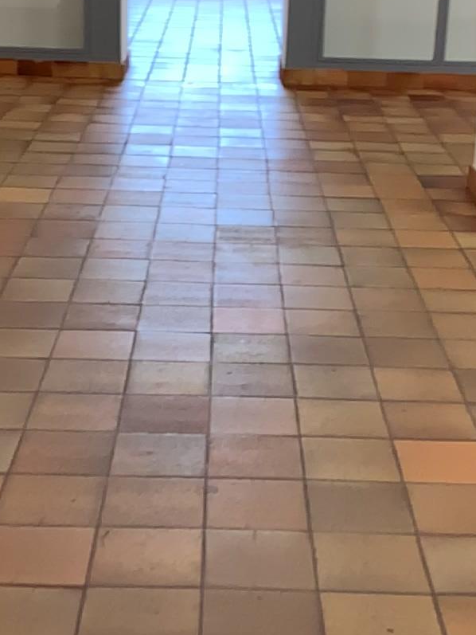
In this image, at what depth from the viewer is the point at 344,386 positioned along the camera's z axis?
388 centimetres

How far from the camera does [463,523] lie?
10.3 ft

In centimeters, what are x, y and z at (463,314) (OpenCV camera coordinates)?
(79, -1, 447)

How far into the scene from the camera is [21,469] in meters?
3.32

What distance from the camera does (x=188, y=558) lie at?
116 inches

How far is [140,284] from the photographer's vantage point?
467cm

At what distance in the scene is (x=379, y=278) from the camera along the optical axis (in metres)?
4.80

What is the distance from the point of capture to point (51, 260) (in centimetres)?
489

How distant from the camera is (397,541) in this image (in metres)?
3.05

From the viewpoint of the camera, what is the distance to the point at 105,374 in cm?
392
